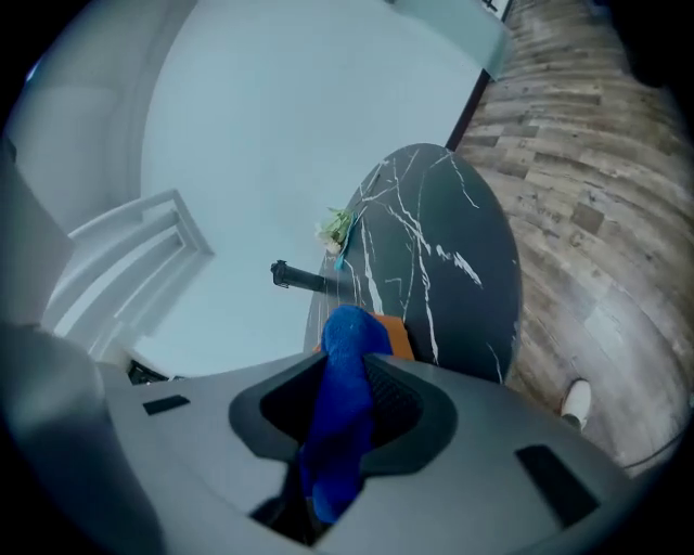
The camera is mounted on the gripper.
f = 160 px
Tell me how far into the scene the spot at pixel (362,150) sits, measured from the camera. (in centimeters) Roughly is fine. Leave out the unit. 97
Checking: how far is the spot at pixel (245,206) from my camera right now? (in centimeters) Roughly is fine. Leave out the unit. 110
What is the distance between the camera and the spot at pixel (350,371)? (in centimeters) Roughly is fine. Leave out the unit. 9
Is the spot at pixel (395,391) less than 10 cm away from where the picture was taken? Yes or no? yes
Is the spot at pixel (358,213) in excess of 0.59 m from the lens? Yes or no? no
